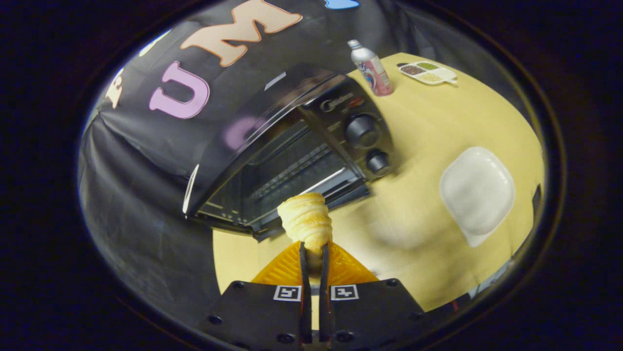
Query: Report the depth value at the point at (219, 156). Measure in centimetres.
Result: 20.5
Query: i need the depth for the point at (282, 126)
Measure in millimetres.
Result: 137
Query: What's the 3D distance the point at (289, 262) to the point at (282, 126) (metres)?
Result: 0.131
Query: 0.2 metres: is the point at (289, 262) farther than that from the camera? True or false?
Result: false
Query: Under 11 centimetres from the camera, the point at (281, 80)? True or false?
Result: false
